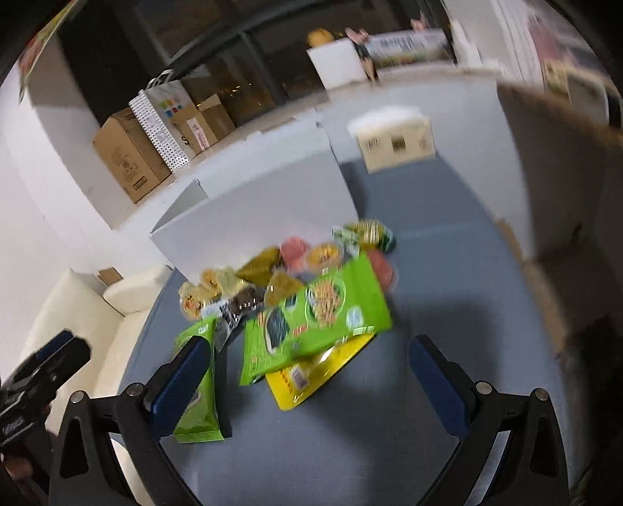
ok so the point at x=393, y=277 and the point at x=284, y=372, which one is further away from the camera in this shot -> the point at x=393, y=277
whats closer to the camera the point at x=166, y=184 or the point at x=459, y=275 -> the point at x=459, y=275
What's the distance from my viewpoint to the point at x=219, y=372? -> approx. 23.5 cm
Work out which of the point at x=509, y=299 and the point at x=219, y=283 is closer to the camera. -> the point at x=509, y=299
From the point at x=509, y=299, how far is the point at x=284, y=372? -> approx. 21.3 cm
